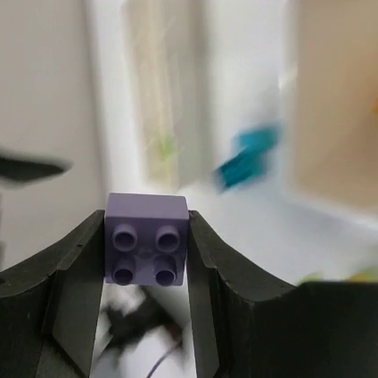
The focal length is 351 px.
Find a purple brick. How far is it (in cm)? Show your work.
Position in the image: (145, 252)
Opposite edges: (144, 285), (147, 194)
Span in pixels = √((147 − 144)² + (285 − 194)²) = 91 px
Real span ≈ 3.6 cm
Distance = focal length × real span / span in pixels = 351 × 3.6 / 91 = 13.9 cm
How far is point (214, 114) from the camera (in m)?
0.446
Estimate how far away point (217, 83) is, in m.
0.431
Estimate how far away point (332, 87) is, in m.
0.257
